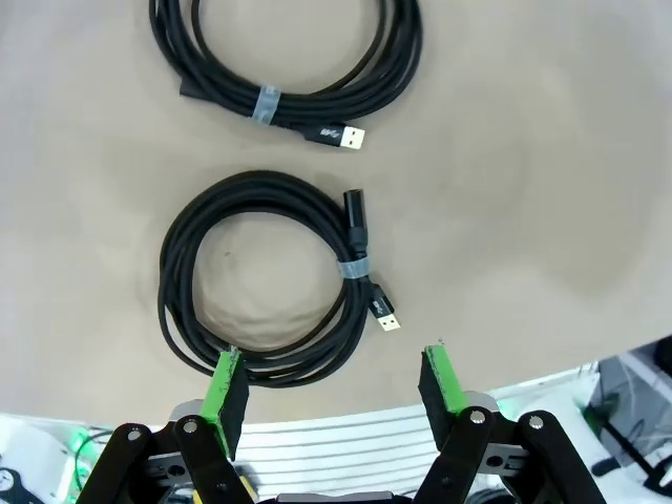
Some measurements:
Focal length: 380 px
- what is distance between pixel (571, 79) and pixel (253, 355)
a: 310 millimetres
b: 1146 millimetres
c: 596 millimetres
d: 161 millimetres
- a
- If you measured straight from pixel (592, 442) to pixel (582, 319) with a ruler, what would you get?
a: 285 millimetres
b: 189 millimetres
- a
- how much further is pixel (85, 477) than pixel (523, 268) from the cam
a: 87 millimetres
b: 149 millimetres
- b
- how far away is pixel (523, 268) from pixel (85, 477)
a: 295 millimetres
b: 1368 millimetres
c: 635 millimetres
- c
- What distance separates pixel (343, 305) from the camera?
a: 422 millimetres
b: 241 millimetres
- b
